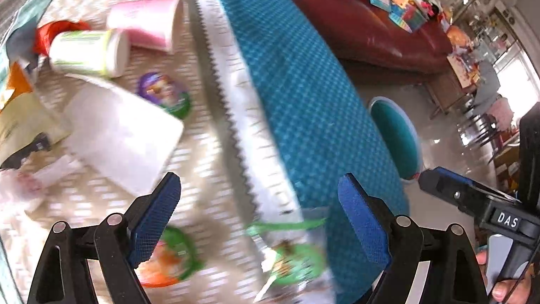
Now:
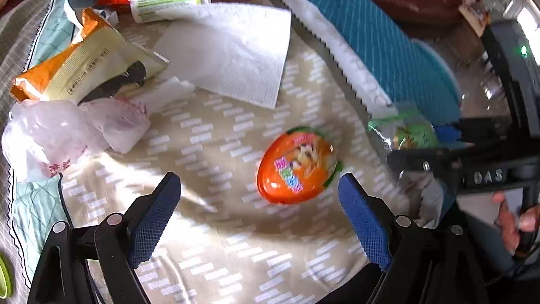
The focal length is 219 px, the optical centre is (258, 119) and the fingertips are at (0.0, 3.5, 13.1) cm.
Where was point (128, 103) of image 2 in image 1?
[28, 178]
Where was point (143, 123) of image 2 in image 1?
[39, 196]
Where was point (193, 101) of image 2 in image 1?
[82, 177]
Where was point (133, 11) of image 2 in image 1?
[52, 66]
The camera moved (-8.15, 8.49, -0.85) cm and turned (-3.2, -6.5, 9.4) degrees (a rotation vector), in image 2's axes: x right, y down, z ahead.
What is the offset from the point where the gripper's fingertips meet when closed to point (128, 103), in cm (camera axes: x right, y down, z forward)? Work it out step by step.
In image 1: (28, 178)
Lens distortion: too large to triangulate
Depth ~ 12.8 cm
Right of the camera ~ -8.7 cm
Down from the camera ~ -1.1 cm
From the fingertips = (right, down, depth) - fingertips = (-8.7, -1.1, 12.8) - (0.0, 3.5, 13.1) = (-8.7, -4.6, -0.3) cm
Between the fingers? no
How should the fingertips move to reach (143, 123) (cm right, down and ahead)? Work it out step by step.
In image 1: (39, 196)
Lens distortion: too large to triangulate
Depth ~ 13.6 cm
Right of the camera ~ -7.9 cm
Down from the camera ~ 0.2 cm
From the fingertips = (right, down, depth) - fingertips = (-7.9, 0.2, 13.6) - (0.0, 3.5, 13.1) = (-7.9, -3.3, 0.5) cm
Between the fingers? no
